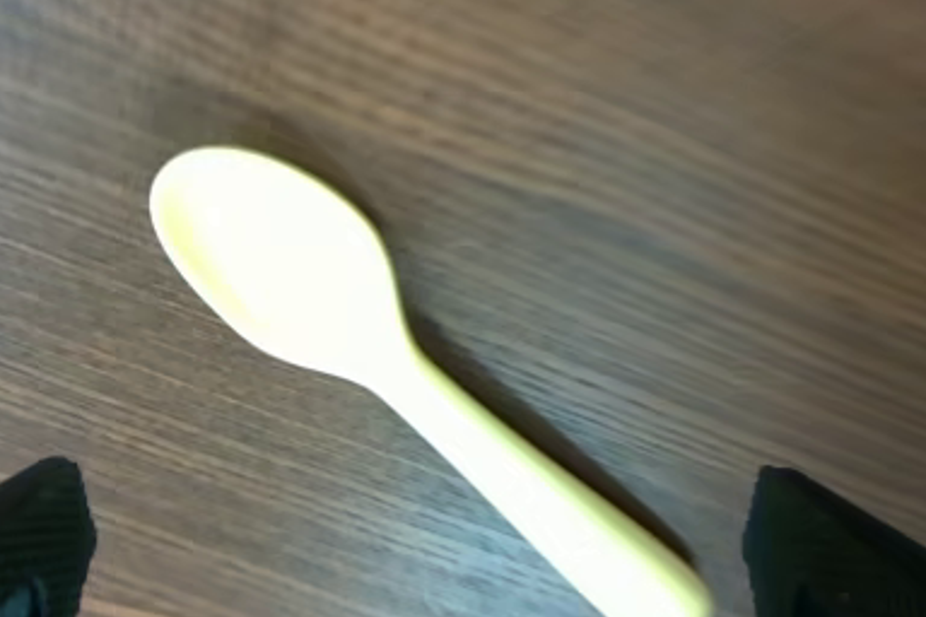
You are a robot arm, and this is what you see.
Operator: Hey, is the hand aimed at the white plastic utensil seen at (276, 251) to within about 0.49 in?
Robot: no
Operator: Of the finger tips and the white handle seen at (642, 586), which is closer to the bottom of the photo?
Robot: The white handle seen at (642, 586) is nearer the bottom of the photo than the finger tips.
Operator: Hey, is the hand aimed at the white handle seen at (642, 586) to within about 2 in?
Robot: no
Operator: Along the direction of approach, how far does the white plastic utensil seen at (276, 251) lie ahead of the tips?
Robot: 2.3 in along the approach axis.
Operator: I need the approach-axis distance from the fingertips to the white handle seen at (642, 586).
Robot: It's 2.1 in.
